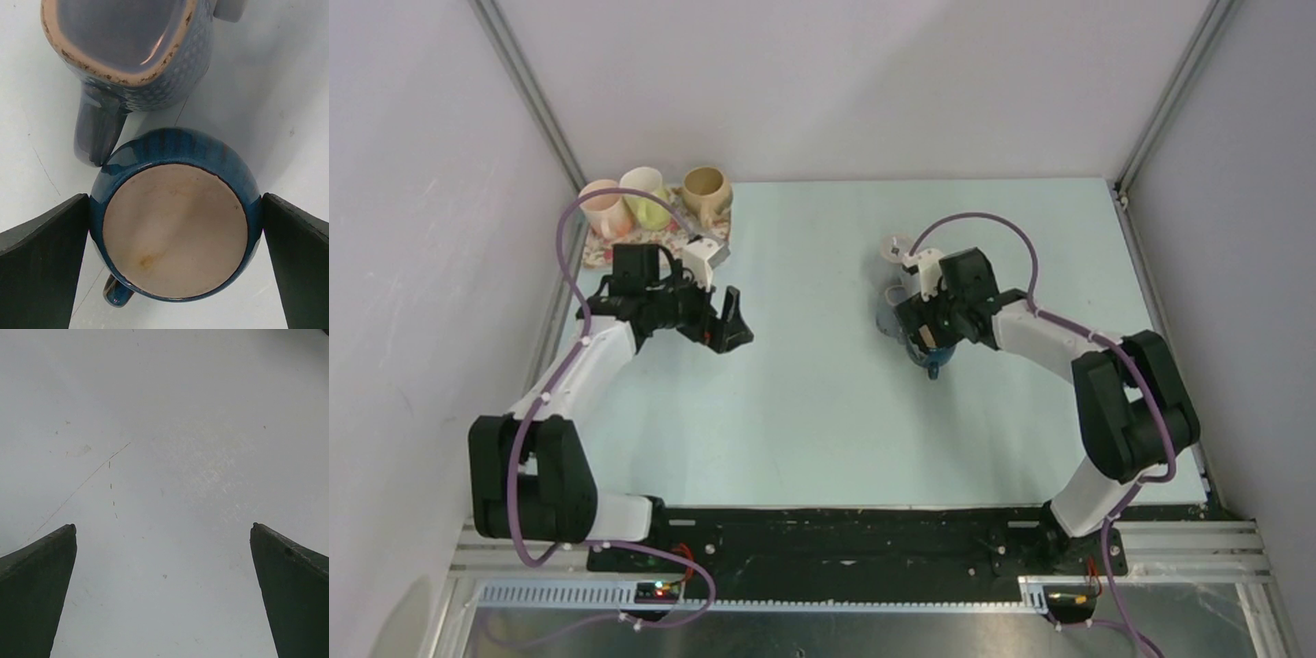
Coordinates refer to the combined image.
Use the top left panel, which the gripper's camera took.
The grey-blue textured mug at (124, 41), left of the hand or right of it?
left

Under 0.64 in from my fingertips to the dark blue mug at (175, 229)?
nope

